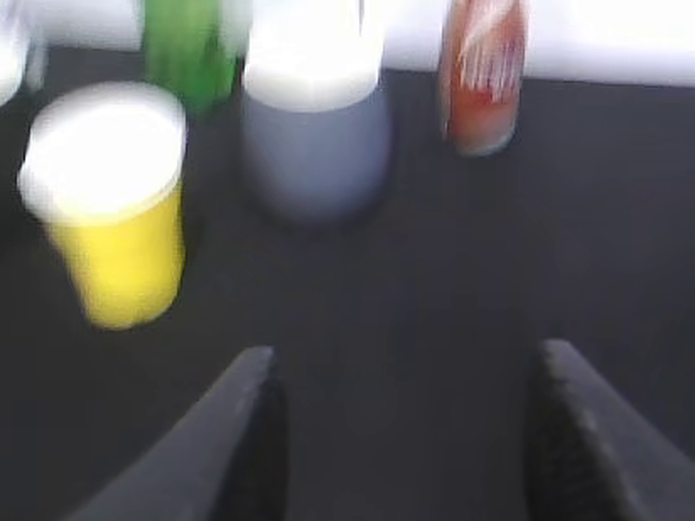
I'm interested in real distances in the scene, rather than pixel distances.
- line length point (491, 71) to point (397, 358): 22 centimetres
